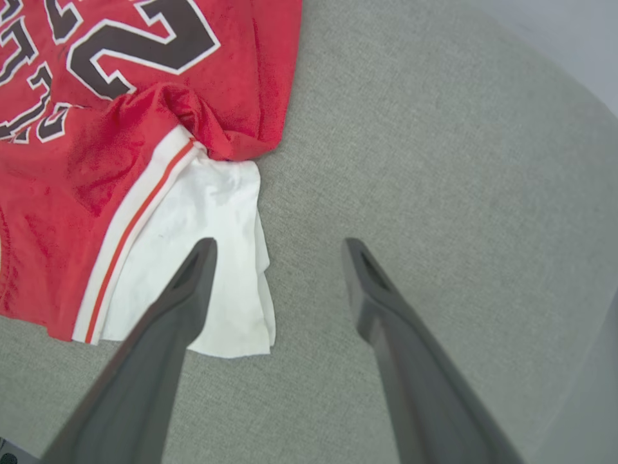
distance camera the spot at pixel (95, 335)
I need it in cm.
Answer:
20.1 centimetres
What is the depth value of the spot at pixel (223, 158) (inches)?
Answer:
7.6 inches
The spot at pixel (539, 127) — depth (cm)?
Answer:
28.9 centimetres
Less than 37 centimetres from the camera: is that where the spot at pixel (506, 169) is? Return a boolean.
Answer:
true
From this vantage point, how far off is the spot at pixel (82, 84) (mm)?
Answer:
171 millimetres
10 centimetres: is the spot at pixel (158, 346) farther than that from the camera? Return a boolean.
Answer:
false
